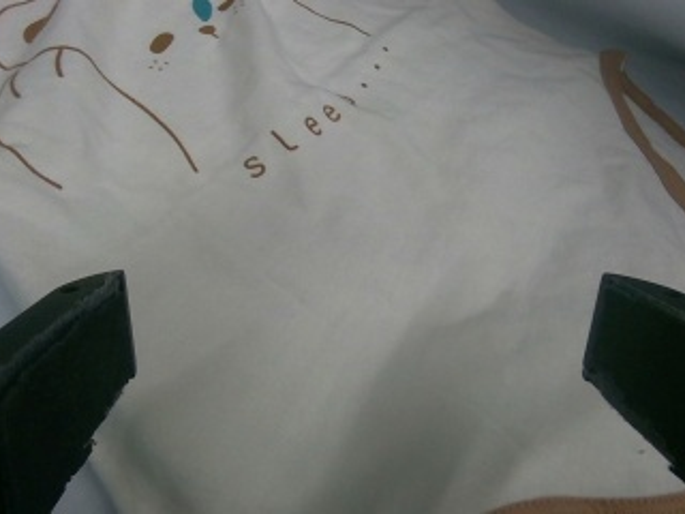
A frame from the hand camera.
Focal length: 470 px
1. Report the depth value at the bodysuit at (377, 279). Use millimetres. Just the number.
153
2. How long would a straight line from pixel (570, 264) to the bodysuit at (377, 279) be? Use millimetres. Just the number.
77
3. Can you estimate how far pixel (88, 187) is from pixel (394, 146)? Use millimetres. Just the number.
113
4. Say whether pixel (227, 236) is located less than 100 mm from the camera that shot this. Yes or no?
No
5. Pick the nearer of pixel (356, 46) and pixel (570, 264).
pixel (570, 264)
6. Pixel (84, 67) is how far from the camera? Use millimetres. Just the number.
172
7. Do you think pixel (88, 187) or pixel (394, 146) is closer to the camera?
pixel (88, 187)
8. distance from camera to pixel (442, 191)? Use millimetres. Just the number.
181
